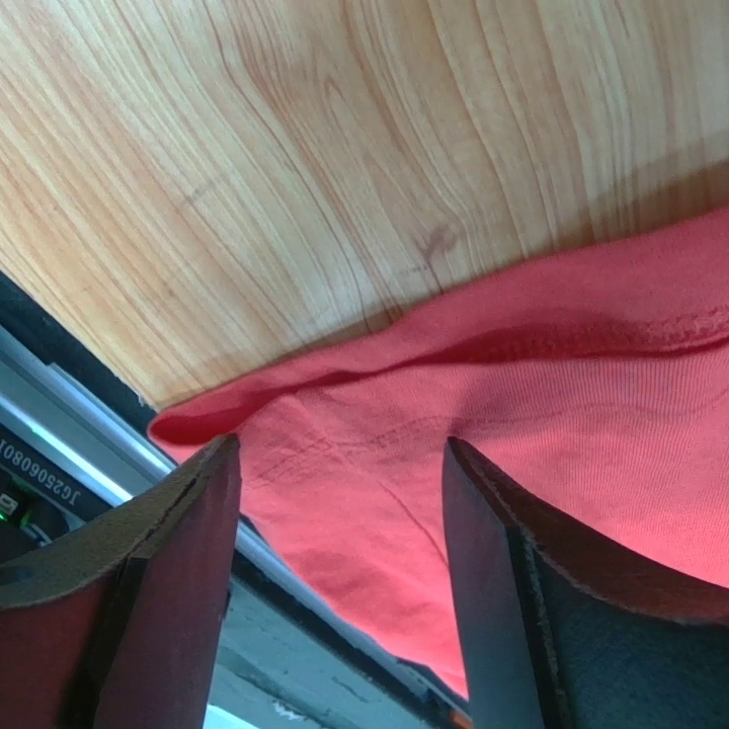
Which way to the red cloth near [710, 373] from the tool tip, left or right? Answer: right
